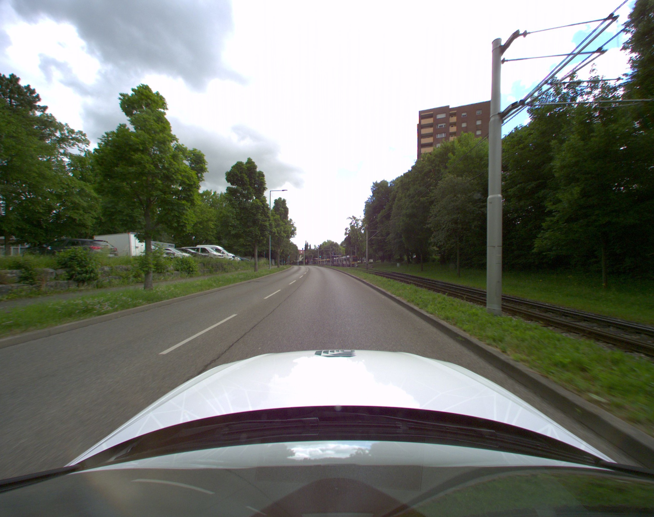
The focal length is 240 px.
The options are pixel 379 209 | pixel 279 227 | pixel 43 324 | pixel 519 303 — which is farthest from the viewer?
pixel 379 209

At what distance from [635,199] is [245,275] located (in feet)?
82.7

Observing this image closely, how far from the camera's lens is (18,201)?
2251cm

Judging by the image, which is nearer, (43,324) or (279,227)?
(43,324)

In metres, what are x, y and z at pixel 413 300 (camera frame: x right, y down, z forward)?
(2.56, 1.34, 7.67)

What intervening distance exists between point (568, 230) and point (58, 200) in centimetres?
4012

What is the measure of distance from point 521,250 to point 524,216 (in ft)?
11.5

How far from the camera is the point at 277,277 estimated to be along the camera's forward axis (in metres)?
21.5

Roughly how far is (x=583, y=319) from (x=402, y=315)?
5576mm

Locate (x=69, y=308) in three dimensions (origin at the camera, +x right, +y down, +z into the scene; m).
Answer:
(-6.88, 1.34, 6.43)

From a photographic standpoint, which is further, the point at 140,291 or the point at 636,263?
the point at 636,263

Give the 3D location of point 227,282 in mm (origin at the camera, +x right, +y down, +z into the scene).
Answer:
(-6545, 1590, 15437)

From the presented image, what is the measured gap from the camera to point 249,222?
73.6 feet

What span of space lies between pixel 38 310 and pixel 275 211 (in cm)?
3200

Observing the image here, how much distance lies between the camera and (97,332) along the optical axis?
17.6 ft

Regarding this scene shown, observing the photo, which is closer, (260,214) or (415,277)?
(260,214)

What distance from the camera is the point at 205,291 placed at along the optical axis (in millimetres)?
11565

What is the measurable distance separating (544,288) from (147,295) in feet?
60.8

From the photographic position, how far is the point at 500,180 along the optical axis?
6326 mm

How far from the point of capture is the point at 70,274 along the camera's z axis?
34.7 ft

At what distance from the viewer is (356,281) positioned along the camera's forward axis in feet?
54.1

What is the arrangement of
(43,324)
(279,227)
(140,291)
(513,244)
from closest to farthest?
(43,324), (140,291), (513,244), (279,227)

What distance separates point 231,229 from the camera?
21560 mm
